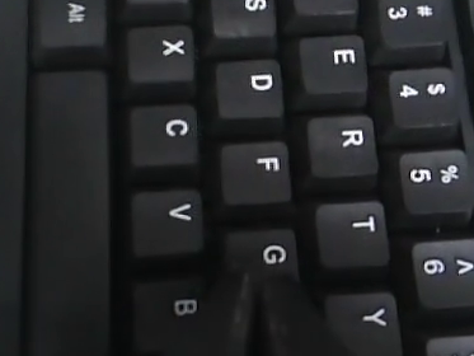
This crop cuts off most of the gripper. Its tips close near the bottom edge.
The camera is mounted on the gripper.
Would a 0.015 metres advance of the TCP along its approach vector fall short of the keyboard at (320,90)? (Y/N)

Y

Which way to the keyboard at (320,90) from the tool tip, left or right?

right

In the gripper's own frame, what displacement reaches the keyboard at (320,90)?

right 0.015 metres / up 0.043 metres / forward 0.033 metres

